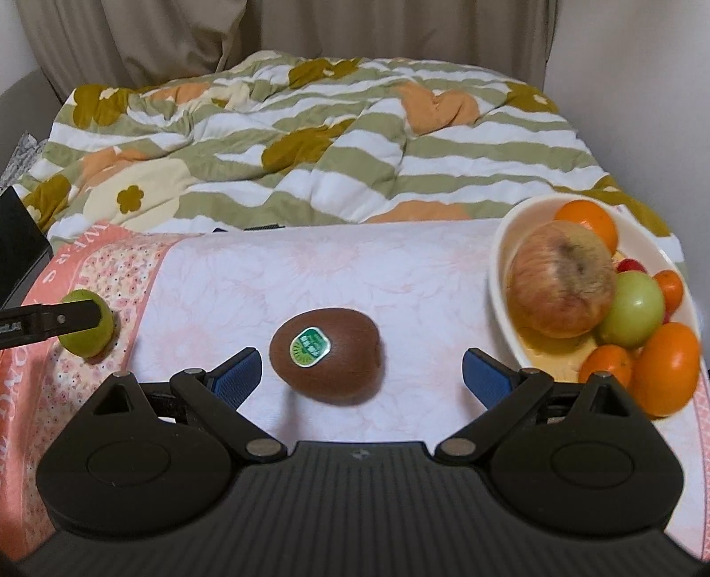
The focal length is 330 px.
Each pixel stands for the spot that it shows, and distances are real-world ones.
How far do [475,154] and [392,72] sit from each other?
0.435m

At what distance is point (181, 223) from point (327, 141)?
317mm

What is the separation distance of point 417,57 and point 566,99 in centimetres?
58.6

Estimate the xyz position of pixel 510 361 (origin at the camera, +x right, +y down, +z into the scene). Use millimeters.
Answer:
(97, 57, 192)

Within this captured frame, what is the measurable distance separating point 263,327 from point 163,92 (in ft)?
3.153

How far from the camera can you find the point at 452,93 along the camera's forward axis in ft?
2.388

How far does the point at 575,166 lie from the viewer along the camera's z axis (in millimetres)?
588

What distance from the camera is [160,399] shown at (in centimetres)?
7.6

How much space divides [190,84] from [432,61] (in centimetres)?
82.1

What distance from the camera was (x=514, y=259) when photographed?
7.27 inches

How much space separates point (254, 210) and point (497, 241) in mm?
414

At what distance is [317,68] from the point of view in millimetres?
910

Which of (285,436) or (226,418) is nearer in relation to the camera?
(226,418)

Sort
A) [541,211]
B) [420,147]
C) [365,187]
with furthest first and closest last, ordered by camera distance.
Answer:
[420,147], [365,187], [541,211]

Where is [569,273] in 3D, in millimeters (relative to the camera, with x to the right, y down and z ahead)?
(113, 0, 153)

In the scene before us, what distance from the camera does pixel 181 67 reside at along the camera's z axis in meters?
0.948

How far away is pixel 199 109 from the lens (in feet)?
2.353

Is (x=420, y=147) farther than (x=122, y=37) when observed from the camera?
No

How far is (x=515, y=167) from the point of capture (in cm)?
59.2

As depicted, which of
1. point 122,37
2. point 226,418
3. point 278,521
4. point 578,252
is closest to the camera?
point 278,521

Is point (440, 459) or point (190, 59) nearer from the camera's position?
point (440, 459)

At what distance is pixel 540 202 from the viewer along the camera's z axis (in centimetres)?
22.9

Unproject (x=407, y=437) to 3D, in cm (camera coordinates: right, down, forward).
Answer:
(2.7, 9.2, 16.8)
